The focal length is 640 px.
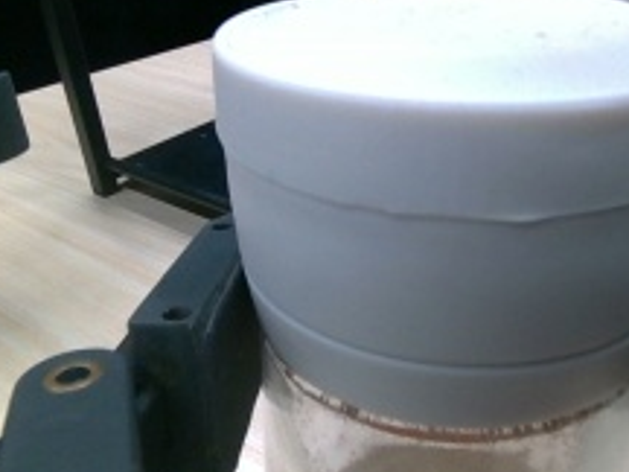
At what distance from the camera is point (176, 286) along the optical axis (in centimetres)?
8.2

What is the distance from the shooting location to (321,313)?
6.9 centimetres

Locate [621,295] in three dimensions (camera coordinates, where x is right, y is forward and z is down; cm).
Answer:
(3.2, 6.3, 0.6)

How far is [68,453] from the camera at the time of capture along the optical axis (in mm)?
60

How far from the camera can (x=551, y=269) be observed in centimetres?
5.8

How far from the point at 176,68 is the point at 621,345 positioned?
27.42 inches

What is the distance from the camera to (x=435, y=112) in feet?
0.17

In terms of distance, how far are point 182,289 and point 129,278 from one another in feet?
0.97

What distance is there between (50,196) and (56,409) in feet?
1.38

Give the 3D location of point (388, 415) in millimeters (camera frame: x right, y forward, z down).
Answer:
(8, 71, 20)

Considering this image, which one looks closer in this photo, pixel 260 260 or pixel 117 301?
pixel 260 260

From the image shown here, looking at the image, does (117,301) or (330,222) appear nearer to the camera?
(330,222)

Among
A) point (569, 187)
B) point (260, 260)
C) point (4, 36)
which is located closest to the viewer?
point (569, 187)

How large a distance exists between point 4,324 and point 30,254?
6.6 cm

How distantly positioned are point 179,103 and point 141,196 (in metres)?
0.20

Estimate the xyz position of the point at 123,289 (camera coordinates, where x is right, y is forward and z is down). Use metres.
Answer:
(-0.100, 0.355, 0.028)

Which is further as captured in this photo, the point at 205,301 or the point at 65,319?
the point at 65,319

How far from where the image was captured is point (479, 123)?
5.2cm

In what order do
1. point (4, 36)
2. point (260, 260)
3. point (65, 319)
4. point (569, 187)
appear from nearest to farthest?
1. point (569, 187)
2. point (260, 260)
3. point (65, 319)
4. point (4, 36)

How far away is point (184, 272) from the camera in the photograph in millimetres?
85

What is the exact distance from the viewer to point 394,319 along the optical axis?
6.3 centimetres

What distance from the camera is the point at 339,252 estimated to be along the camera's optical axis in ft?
0.21
